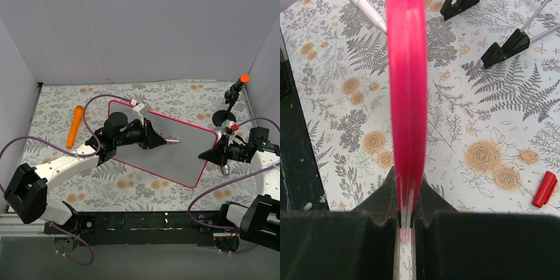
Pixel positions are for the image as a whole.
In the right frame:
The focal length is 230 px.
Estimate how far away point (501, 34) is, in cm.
37.5
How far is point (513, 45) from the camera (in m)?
0.338
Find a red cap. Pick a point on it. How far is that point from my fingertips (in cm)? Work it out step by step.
Where the fingertips would meet: pixel (407, 172), depth ≈ 14.9 cm
Red cap: pixel (545, 189), depth ≈ 25.6 cm
Ahead = object depth - fingertip depth = 25.6 - 14.9 = 10.7 cm
Right of the fingertips ≈ 15.4 cm
Down from the fingertips ≈ 3.3 cm
Distance = √(ahead² + right² + down²) = √(10.7² + 15.4² + 3.3²) = 19.0 cm
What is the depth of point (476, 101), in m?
0.341
